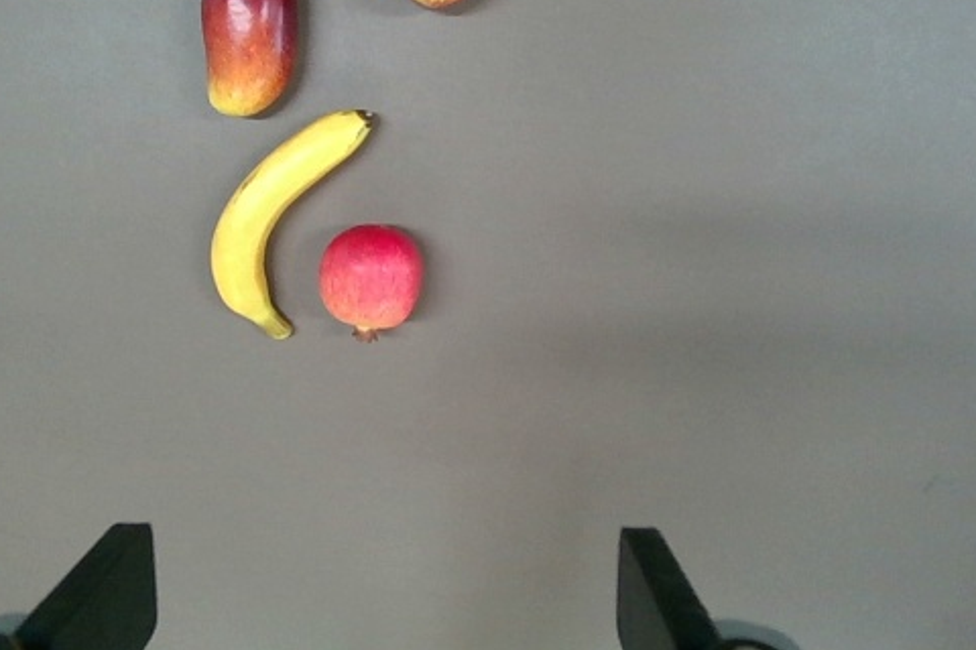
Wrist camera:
Relative to the long yellow banana at (328, 141), does the gripper go away from or toward it when sliding slightly right in the camera's view?
Away from.
If the gripper's lateral error is its position minus the long yellow banana at (328, 141)'s, with leftward positive in the camera view, is that error positive or negative?
Negative.
